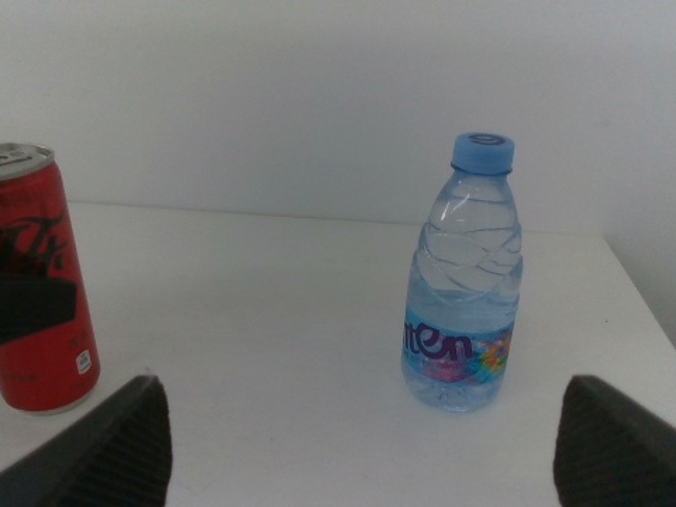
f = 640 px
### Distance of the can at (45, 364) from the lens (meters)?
Approximately 0.357 meters

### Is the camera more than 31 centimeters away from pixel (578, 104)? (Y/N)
Y

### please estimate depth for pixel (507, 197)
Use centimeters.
Approximately 34.5 centimeters

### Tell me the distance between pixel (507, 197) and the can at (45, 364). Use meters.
Approximately 0.271 meters

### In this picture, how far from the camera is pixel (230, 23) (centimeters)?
Approximately 58.1 centimeters

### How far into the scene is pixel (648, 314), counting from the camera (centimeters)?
Approximately 50.9 centimeters

